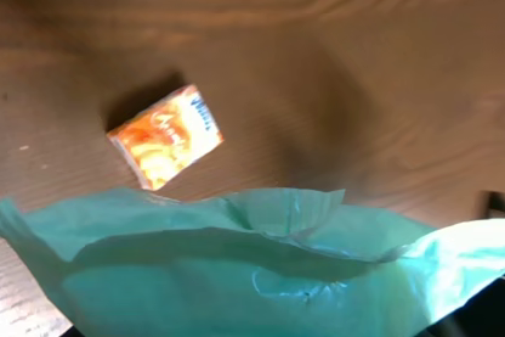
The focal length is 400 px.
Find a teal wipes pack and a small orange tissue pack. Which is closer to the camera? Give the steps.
Teal wipes pack: pixel (187, 296), depth ≈ 7.1 cm
Small orange tissue pack: pixel (171, 135), depth ≈ 30.9 cm
Depths: 7.1 < 30.9
Closer to the camera: teal wipes pack
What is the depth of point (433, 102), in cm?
59.9
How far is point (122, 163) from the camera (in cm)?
31.8
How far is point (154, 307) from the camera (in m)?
0.070
